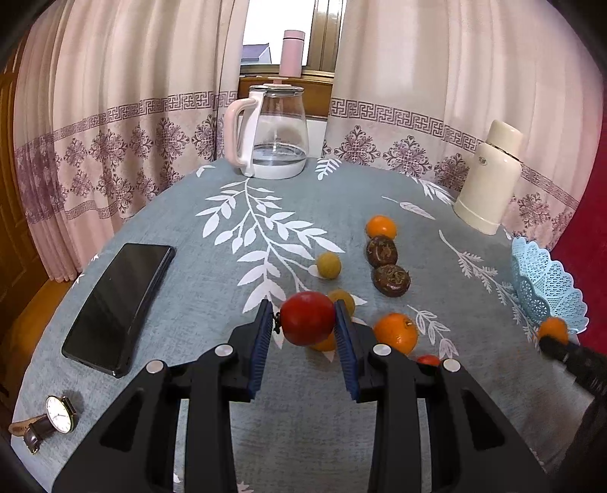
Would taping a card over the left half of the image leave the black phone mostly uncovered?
No
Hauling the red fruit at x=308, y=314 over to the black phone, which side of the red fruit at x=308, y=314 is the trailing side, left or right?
Right
